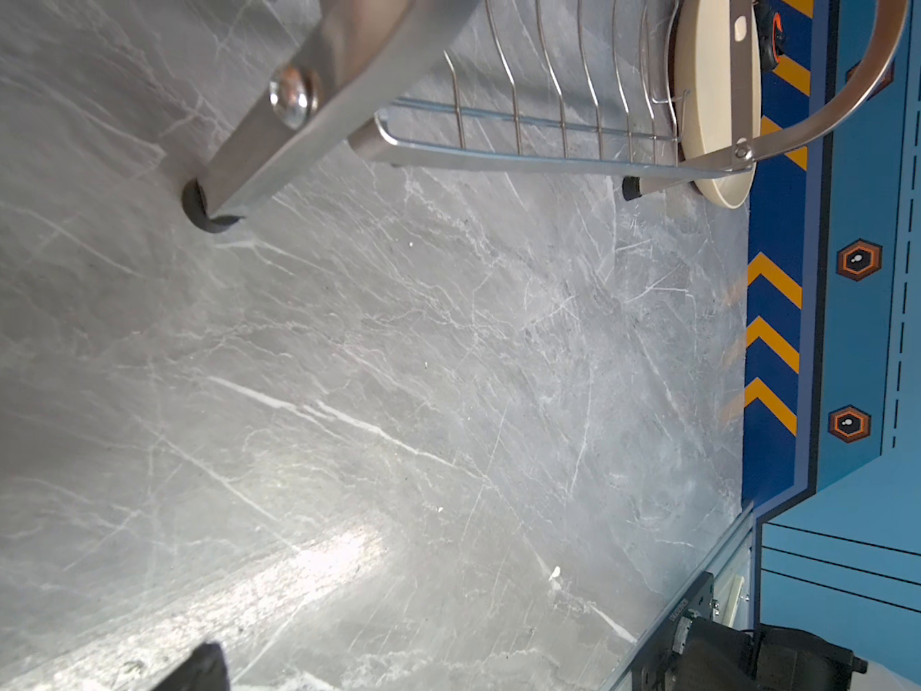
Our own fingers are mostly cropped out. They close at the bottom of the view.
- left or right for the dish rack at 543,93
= right
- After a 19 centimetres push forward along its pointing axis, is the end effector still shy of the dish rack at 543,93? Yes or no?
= yes
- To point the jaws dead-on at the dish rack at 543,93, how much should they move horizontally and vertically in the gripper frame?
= right: 5.7 centimetres, then up: 12.0 centimetres
